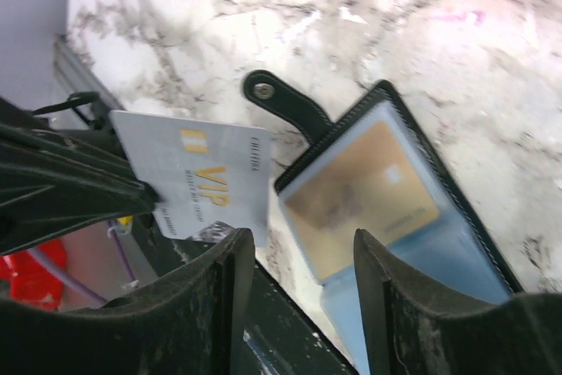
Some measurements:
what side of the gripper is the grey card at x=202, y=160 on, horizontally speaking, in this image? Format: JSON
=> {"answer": "left"}
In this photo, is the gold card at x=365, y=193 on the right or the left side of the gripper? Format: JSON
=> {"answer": "right"}
